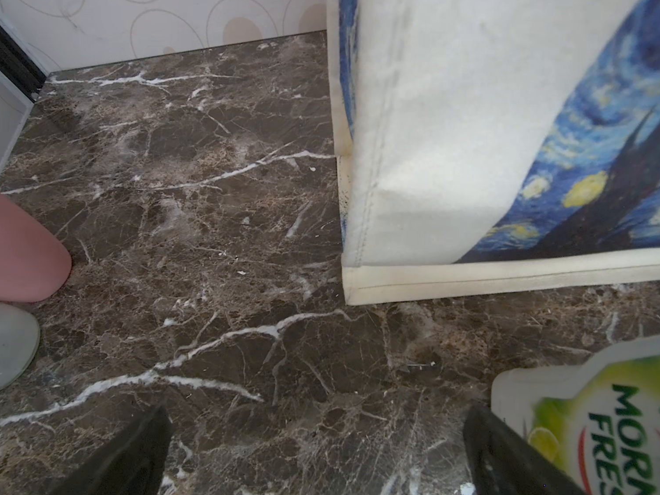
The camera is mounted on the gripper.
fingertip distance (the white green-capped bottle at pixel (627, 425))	4.3 inches.
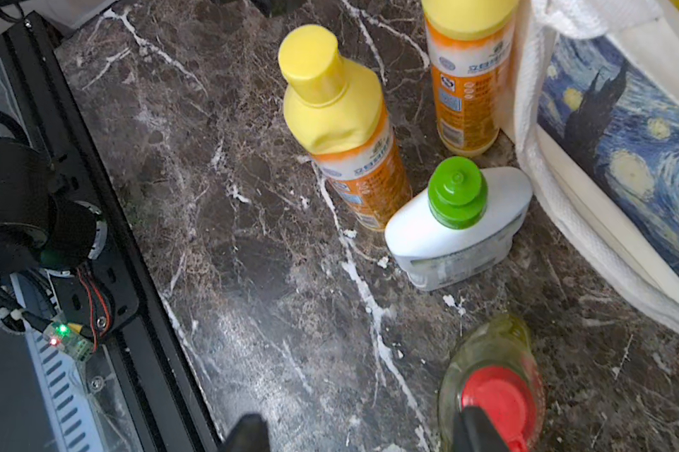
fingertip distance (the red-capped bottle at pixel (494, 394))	4.3 inches.
